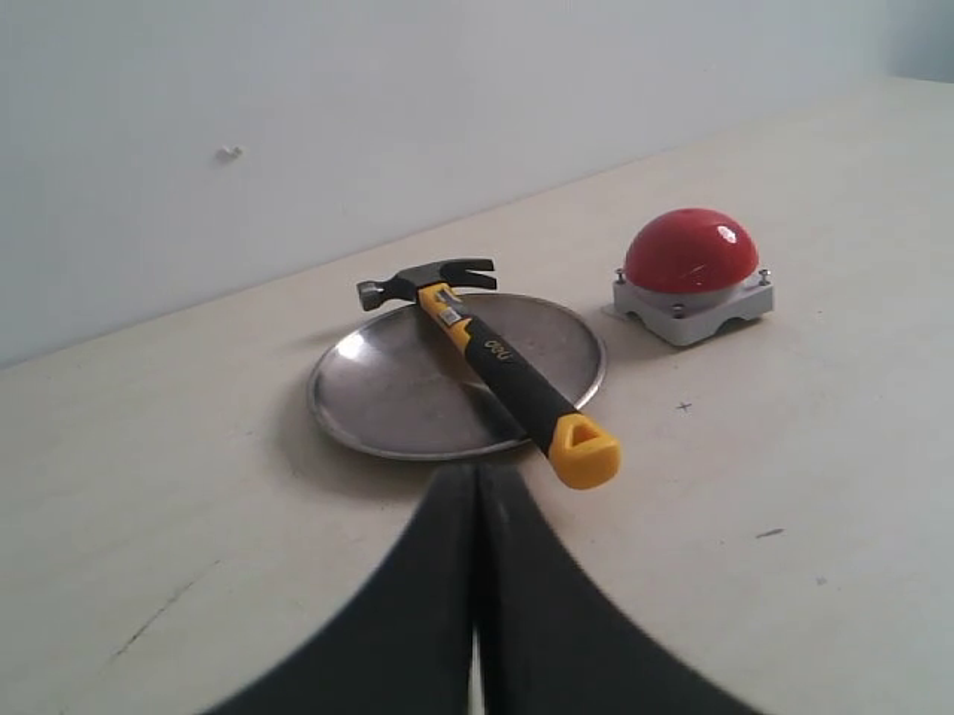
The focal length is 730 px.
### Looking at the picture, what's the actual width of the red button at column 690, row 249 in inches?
3.4

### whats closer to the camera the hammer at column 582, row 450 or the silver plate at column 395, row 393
hammer

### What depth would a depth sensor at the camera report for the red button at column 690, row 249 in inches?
20.0

